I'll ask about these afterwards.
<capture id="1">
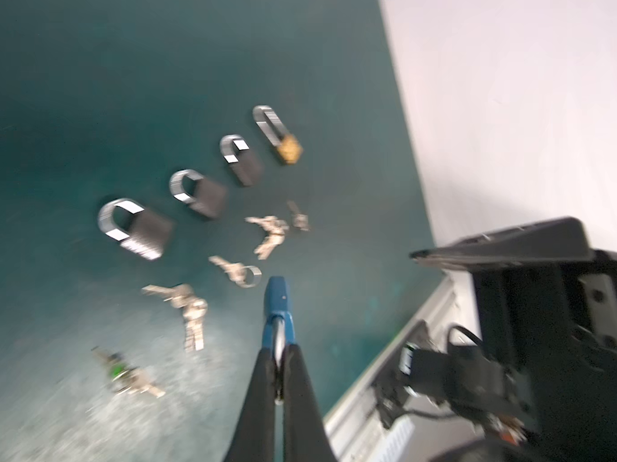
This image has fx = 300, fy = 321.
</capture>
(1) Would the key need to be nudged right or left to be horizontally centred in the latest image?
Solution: right
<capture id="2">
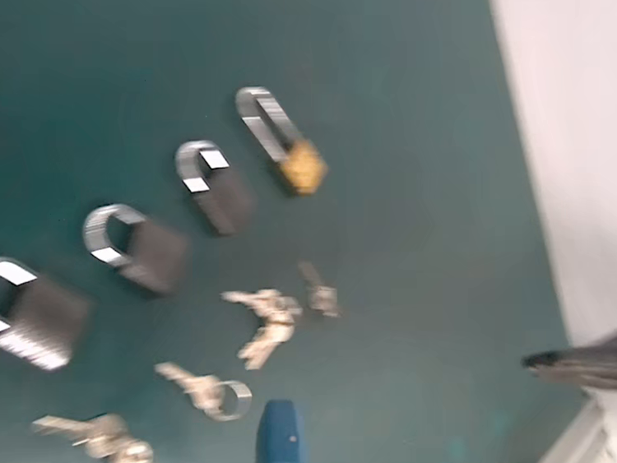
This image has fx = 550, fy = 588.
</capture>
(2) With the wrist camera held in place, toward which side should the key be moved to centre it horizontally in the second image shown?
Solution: right
